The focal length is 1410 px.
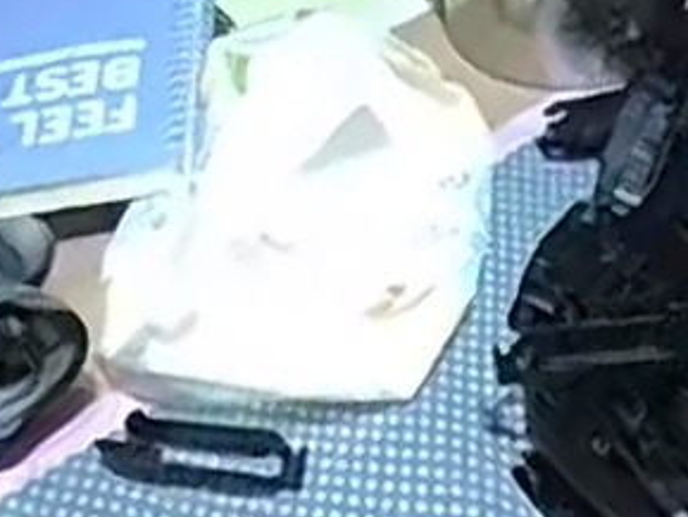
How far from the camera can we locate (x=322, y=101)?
17.64 inches

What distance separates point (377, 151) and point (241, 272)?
0.071 m

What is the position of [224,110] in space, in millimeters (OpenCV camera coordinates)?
(-39, -49, 461)

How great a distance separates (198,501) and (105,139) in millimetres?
145

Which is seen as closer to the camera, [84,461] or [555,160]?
[84,461]

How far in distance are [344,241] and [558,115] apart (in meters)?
0.104

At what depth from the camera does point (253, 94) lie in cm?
45.8

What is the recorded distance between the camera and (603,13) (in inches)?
20.13

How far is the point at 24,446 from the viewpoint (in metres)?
0.396

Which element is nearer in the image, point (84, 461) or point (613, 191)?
point (84, 461)

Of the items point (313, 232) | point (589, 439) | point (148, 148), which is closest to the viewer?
point (589, 439)

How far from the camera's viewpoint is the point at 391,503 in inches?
14.83

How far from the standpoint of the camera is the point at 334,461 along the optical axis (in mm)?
386

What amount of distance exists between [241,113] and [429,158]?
62 mm

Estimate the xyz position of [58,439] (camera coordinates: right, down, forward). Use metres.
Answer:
(-0.082, 0.052, 0.401)

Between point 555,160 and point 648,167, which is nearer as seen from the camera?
point 648,167

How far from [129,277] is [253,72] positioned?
0.292 ft

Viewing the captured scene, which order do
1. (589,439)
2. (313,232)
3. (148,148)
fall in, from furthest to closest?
(148,148), (313,232), (589,439)

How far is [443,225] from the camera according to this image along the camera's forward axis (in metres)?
0.440

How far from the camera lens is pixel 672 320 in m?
0.372

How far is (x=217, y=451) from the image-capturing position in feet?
1.283

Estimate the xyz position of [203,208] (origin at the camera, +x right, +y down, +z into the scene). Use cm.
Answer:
(-4.2, -1.5, 42.3)
